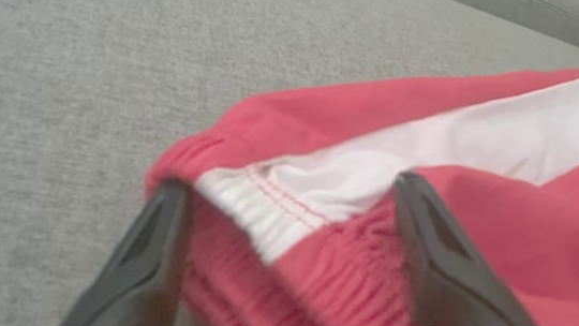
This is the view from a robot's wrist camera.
[request] Please tell me the depth of pixel <361, 48> as seen from the camera.
A) 13.9 cm
B) 22.2 cm
[reply] B
[request] Is pixel <57, 36> further away from the camera than pixel <426, 319>?
A) No
B) Yes
[reply] B
[request] How far does pixel <57, 36> sit from pixel <361, 127>?
A) 9.5 cm
B) 24.7 cm
C) 15.3 cm
[reply] A
